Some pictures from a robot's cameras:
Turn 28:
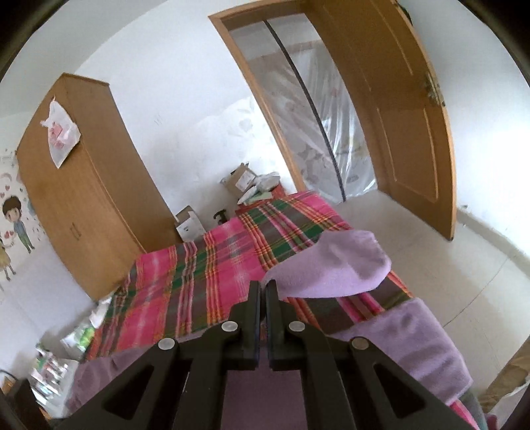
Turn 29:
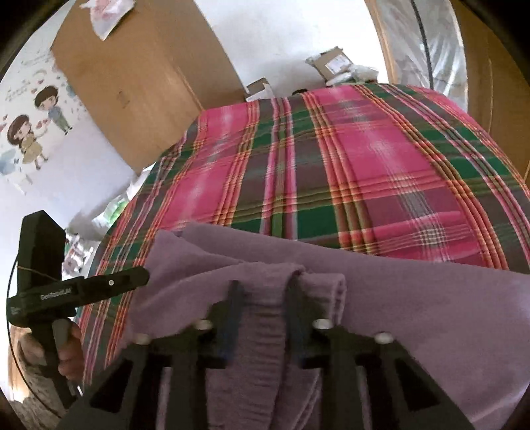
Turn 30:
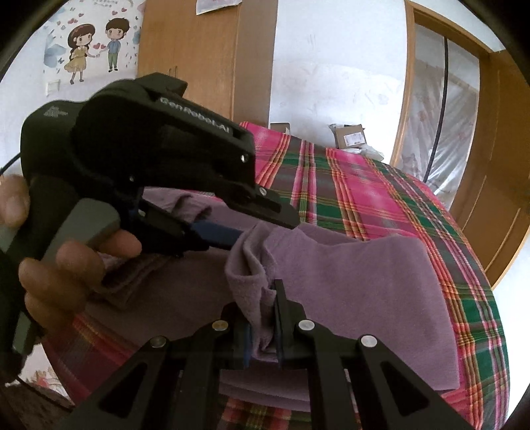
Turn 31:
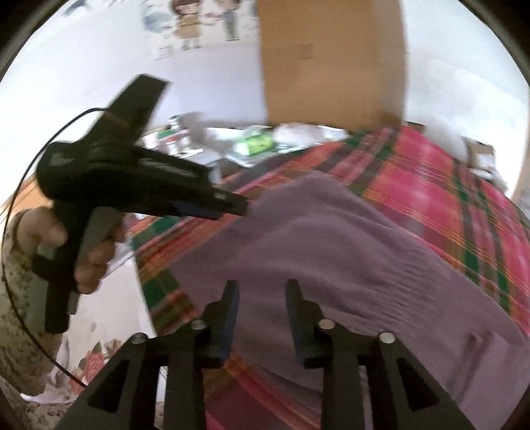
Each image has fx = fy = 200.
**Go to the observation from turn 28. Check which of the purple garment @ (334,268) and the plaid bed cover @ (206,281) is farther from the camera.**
plaid bed cover

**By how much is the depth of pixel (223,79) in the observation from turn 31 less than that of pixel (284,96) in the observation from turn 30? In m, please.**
0.25

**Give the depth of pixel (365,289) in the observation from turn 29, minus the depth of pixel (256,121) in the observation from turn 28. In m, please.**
-1.14

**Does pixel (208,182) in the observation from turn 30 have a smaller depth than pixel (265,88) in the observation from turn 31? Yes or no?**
Yes.

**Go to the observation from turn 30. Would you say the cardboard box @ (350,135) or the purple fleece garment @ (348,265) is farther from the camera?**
cardboard box

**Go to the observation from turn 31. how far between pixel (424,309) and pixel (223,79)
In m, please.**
1.38

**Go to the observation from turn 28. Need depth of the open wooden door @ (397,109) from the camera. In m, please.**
0.89

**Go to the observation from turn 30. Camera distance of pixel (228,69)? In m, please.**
0.76

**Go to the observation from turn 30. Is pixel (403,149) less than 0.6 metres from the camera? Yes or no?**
No.

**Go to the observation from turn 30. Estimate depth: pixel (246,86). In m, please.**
0.92

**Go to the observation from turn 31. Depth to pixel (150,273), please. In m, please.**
0.20

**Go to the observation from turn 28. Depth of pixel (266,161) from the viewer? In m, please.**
1.38

